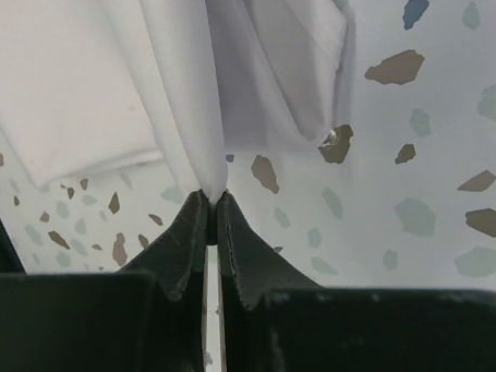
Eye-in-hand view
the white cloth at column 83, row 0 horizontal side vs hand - left
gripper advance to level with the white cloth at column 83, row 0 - 97 millimetres
